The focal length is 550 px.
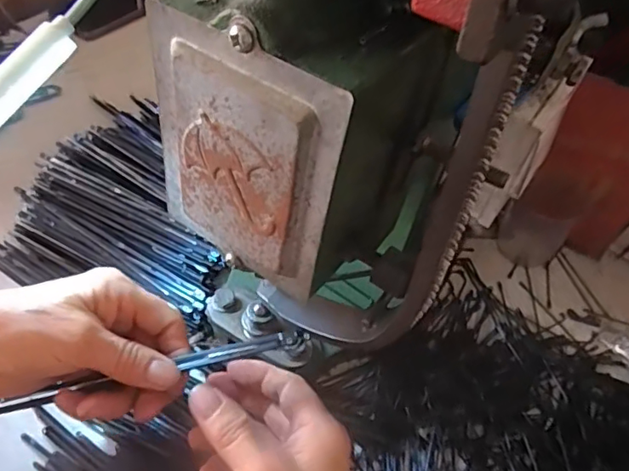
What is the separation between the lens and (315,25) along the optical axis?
0.585 feet

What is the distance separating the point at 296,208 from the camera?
0.717ft

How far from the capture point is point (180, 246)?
42.3cm

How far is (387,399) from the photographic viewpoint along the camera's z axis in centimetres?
37.7

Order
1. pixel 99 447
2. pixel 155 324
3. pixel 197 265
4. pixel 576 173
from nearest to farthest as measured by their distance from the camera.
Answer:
pixel 155 324
pixel 99 447
pixel 197 265
pixel 576 173

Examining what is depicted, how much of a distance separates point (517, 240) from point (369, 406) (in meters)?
0.217

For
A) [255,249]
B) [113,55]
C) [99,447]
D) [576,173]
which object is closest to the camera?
[255,249]

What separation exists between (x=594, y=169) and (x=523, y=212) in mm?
62

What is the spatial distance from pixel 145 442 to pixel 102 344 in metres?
0.117

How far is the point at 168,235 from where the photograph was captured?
1.409ft

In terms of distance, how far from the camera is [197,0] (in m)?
0.196

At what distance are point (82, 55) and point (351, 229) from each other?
1.643ft

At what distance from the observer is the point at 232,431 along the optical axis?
0.859ft

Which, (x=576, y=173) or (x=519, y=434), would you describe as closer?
(x=519, y=434)

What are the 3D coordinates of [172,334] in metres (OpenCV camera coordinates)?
(-0.077, 0.053, 0.290)

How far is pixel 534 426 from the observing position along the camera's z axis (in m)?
0.383

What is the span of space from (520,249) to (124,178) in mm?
353

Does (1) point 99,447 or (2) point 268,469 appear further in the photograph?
(1) point 99,447

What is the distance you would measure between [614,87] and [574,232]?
0.124 metres

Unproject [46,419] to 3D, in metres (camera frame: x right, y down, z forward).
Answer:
(-0.175, 0.120, 0.345)

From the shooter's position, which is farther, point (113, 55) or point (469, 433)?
point (113, 55)

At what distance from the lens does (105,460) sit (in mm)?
337

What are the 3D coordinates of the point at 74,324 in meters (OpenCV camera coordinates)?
(-0.114, 0.042, 0.253)
